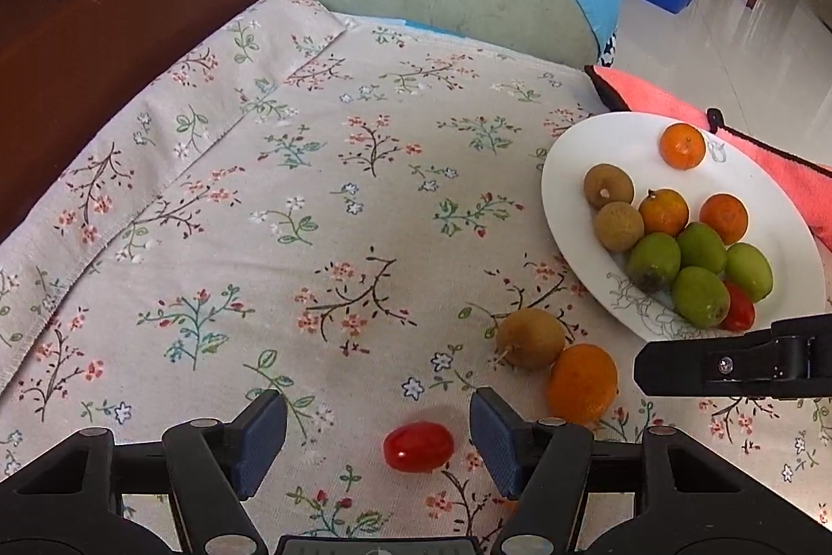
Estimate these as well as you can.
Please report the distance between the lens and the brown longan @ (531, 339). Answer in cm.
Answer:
Approximately 20.4 cm
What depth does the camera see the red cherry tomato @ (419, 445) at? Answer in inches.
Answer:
Approximately 7.2 in
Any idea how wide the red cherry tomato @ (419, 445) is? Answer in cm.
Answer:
Approximately 2.9 cm
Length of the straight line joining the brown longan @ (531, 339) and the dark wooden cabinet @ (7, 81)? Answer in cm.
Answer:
Approximately 28.0 cm
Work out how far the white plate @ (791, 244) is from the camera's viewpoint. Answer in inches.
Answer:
Approximately 10.0 in
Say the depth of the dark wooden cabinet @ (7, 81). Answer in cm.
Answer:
Approximately 19.0 cm
